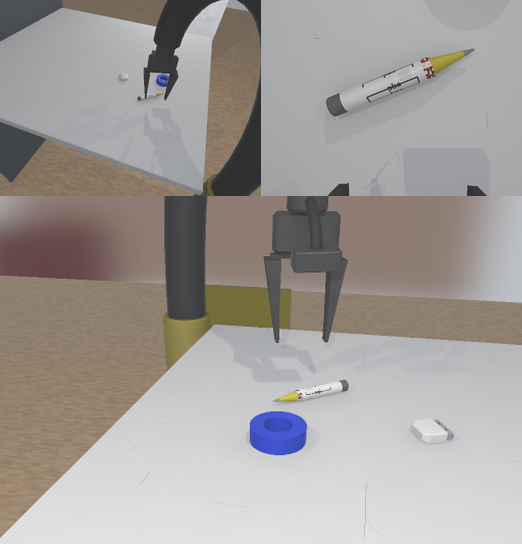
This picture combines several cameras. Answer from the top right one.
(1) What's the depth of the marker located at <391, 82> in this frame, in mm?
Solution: 151 millimetres
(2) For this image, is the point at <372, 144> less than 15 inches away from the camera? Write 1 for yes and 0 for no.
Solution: 1
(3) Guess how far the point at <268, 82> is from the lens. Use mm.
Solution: 173 millimetres
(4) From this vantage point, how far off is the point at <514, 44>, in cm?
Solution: 15.6 centimetres
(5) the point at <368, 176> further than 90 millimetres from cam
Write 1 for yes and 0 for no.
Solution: 1
